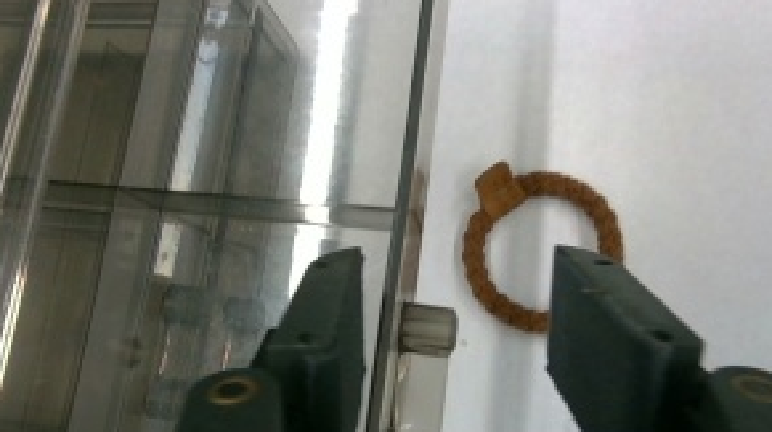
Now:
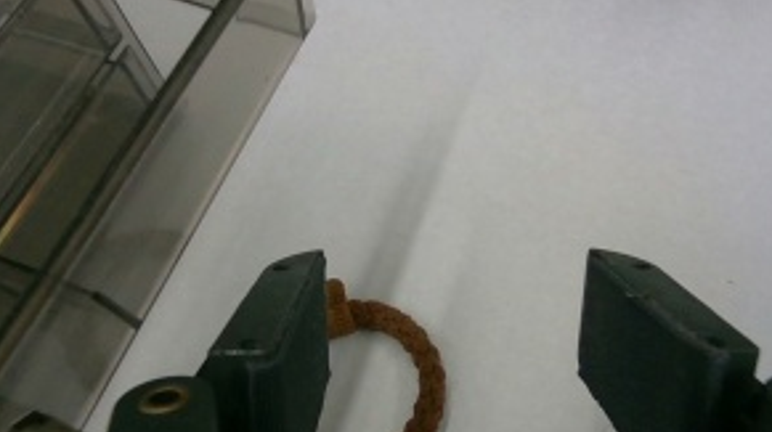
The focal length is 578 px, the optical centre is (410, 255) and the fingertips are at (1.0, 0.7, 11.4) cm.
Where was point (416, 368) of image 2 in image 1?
[589, 217]
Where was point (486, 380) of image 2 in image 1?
[650, 211]
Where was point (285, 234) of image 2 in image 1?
[435, 136]
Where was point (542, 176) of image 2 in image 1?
[649, 17]
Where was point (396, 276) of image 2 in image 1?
[545, 145]
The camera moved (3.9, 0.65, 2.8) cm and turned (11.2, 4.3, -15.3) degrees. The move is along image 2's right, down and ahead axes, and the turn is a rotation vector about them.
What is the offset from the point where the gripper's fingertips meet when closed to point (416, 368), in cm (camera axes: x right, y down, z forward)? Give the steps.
Match in image 1: (589, 217)
Lens distortion: small
Without the rotation = (589, 217) rotated by (-11.2, -4.3, 15.3) degrees = (534, 372)
Disparity in x = 534 − 416 = 118 px
Pixels from centre = 534 − 410 = 124 px
Depth = (focal length × move right − pixels from centre × move ahead) / disparity = (578 × 3.9 − 124 × 2.8) / 118 = (2254.2 − 347.2) / 118 = 1907 / 118 = 16.2 cm
Right of the camera = (x − centre x) × depth / focal length = (416 − 410) × 16.2 / 578 = 0.2 cm
Down from the camera = (y − centre y) × depth / focal length = (368 − 255) × 16.2 / 578 = 3.2 cm
From the fingertips = (right, down, depth) − fingertips = (0.2, 3.2, 16.2) − (1.0, 0.7, 11.4) = (-0.8, 2.5, 4.8) cm
Would closing now pinch that exact spot? no
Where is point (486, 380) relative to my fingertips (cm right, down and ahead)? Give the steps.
Match in image 1: (650, 211)
Lens distortion: small
Without the rotation = (650, 211) rotated by (-11.2, -4.3, 15.3) degrees = (592, 381)
Disparity in x = 592 − 486 = 106 px
Pixels from centre = 592 − 410 = 182 px
Depth = (focal length × move right − pixels from centre × move ahead) / disparity = (578 × 3.9 − 182 × 2.8) / 106 = (2254.2 − 509.6) / 106 = 1744.6 / 106 = 16.5 cm
Right of the camera = (x − centre x) × depth / focal length = (486 − 410) × 16.5 / 578 = 2.2 cm
Down from the camera = (y − centre y) × depth / focal length = (380 − 255) × 16.5 / 578 = 3.6 cm
From the fingertips = (right, down, depth) − fingertips = (2.2, 3.6, 16.5) − (1.0, 0.7, 11.4) = (1.2, 2.9, 5.1) cm
Would closing now pinch that exact spot? no
